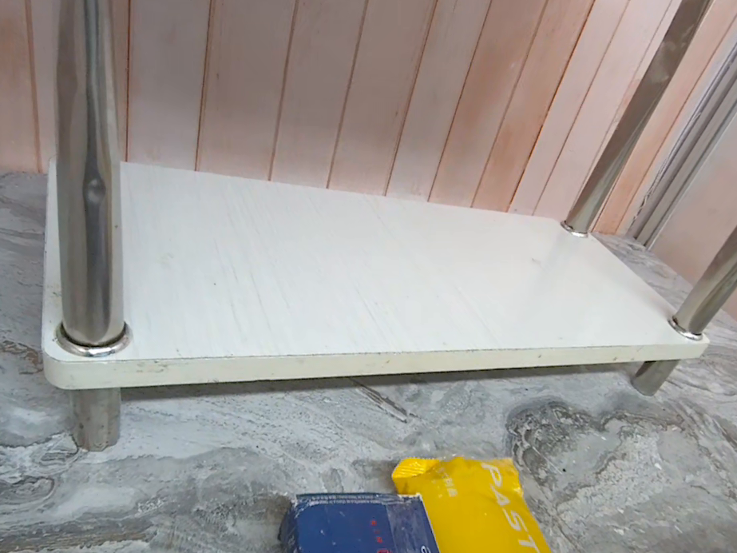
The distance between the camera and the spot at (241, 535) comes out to 258 millimeters.
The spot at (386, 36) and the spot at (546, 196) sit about 336 millimeters from each other.
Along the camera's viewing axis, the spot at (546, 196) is 794 millimeters out.
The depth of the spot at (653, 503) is 366 millimeters.
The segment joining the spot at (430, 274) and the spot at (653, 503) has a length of 226 millimeters.
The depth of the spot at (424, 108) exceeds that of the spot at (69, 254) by 423 millimeters.
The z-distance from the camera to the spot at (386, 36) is 590 millimeters.
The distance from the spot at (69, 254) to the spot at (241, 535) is 145 millimeters.
